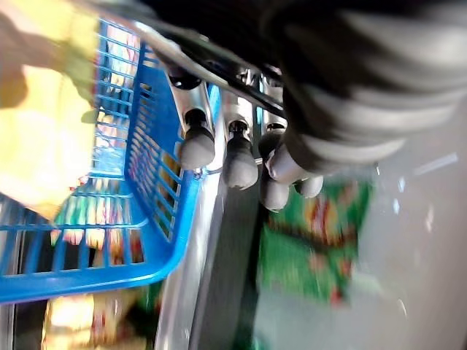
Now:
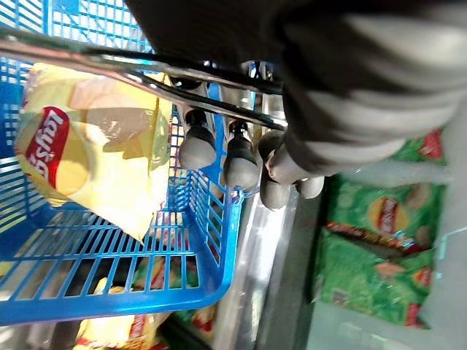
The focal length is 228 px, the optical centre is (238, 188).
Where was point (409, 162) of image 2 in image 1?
hidden
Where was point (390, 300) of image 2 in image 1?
[317, 286]
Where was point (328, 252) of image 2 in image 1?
[267, 248]
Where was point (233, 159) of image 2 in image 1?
on the gripper
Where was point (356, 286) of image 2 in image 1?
[289, 276]
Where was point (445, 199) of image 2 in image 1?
[372, 196]
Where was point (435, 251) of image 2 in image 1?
[358, 243]
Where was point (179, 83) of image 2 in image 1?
on the gripper
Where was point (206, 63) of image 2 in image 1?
moved
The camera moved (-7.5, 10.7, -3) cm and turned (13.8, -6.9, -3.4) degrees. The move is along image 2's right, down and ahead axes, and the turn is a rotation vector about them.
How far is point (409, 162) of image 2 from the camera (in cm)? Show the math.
Same point in image 1: hidden, so can't triangulate
Depth by eye ≈ 41.8 cm
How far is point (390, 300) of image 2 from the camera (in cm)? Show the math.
Same point in image 1: (317, 286)
Lens distortion: small
Corrected for the turn = (317, 286) rotated by (-13.8, 6.9, 3.4) degrees = (356, 375)
Parallax in y = 375 − 300 = 75 px
Pixels from centre = 375 − 188 = 187 px
Depth = (focal length × move down − pixels from centre × move ahead) / parallax = (228 × 10.7 − 187 × (-3)) / 75 = (2439.6 − (-561)) / 75 = 3000.6 / 75 = 40.0 cm
